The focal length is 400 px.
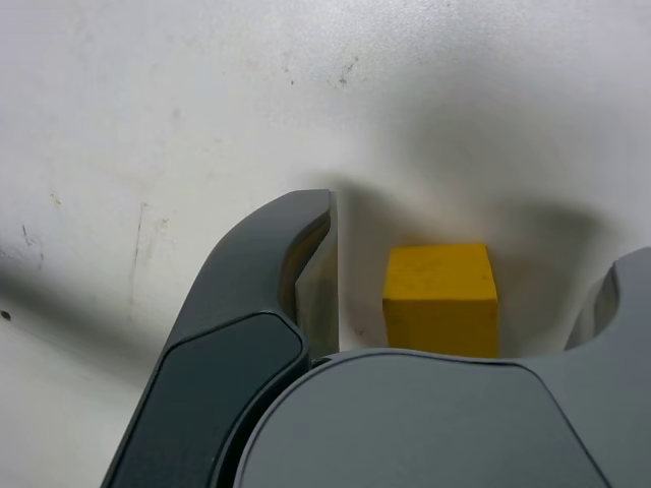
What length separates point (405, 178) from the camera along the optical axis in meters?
0.158

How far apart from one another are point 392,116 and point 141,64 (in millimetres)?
104

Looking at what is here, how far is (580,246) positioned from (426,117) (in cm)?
7.9

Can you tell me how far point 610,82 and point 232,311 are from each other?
0.138 m

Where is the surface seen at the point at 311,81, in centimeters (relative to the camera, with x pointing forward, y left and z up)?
(14.9, 0.4, 6.1)

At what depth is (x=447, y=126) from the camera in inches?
5.72

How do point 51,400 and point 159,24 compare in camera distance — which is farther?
point 51,400

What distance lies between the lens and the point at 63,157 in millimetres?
194

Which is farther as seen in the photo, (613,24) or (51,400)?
(51,400)

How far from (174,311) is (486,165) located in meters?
0.179

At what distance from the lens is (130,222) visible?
0.666 feet

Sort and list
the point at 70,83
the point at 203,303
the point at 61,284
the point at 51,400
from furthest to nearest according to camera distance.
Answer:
1. the point at 51,400
2. the point at 61,284
3. the point at 70,83
4. the point at 203,303

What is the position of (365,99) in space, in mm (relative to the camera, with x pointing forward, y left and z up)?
(147, -16, 54)

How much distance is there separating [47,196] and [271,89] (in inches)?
5.60

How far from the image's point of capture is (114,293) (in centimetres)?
23.2

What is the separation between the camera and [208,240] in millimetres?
197

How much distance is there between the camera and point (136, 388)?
0.273m

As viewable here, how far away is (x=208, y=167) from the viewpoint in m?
0.177

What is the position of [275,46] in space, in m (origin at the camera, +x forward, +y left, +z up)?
(0.146, 0.017, 0.073)

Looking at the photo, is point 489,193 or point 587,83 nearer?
point 587,83

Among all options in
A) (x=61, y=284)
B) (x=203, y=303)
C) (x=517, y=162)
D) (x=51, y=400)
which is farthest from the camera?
(x=51, y=400)

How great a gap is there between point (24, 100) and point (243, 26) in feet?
0.384

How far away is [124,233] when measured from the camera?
0.208 m
